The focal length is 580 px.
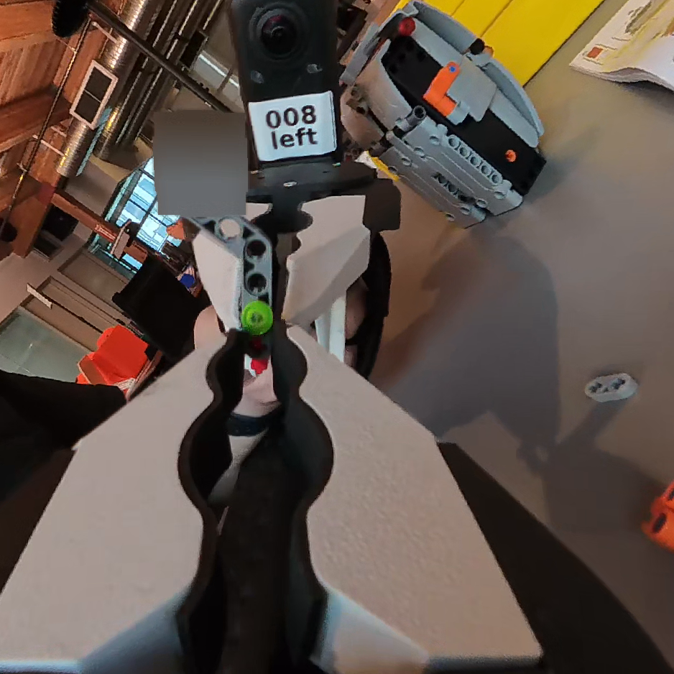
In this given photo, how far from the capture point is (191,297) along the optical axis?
2853 mm

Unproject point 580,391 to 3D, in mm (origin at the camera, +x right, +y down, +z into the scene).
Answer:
(82, 20, 212)

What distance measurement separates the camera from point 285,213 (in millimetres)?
261

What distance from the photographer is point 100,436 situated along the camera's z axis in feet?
0.302

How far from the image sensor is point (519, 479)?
208 mm

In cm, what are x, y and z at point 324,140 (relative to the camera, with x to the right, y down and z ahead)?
(-0.9, -9.5, 29.4)

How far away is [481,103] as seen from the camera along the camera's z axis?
0.335 metres

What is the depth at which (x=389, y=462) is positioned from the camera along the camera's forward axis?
0.092 metres

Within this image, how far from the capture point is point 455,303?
0.340 metres

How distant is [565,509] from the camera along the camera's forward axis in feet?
0.605

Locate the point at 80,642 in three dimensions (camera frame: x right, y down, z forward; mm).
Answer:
(-29, 35, 60)

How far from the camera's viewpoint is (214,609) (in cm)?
28.8
